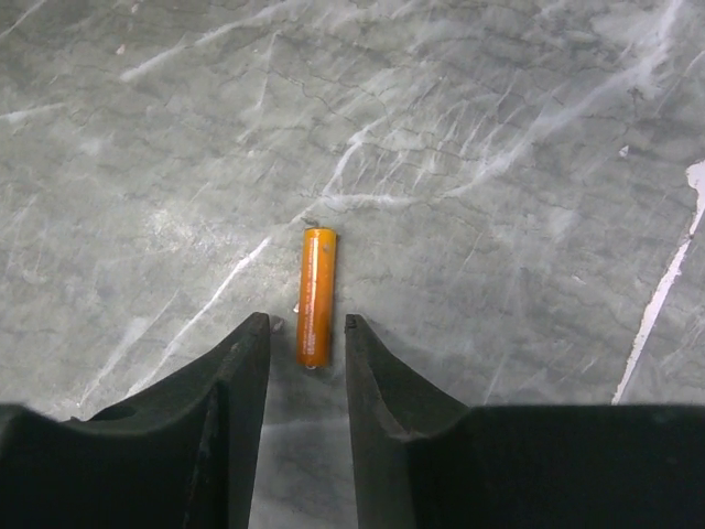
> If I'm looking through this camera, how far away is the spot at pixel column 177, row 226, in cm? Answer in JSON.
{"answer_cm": 15.8}
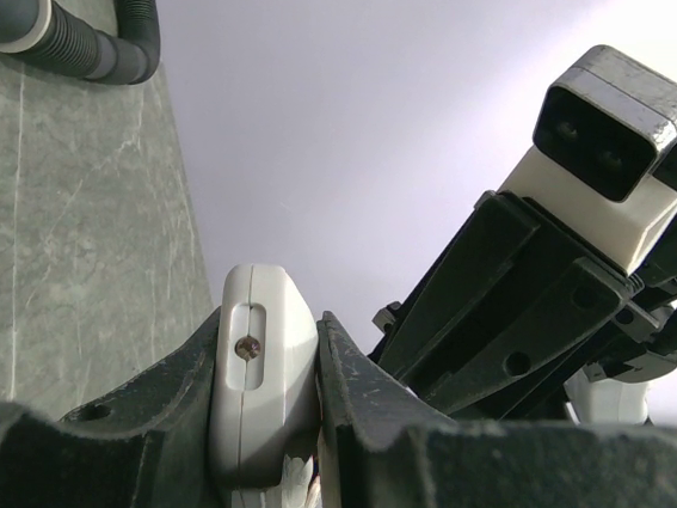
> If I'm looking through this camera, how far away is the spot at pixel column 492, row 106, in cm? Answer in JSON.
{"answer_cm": 81.7}
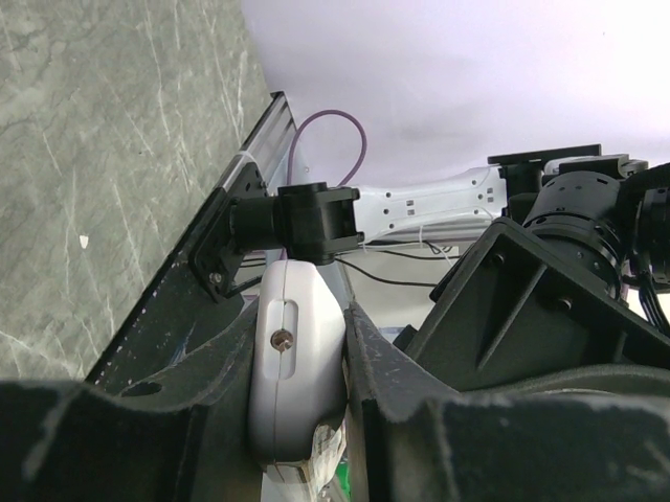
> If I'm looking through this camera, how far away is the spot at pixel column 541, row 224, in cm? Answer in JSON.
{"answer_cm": 24.1}
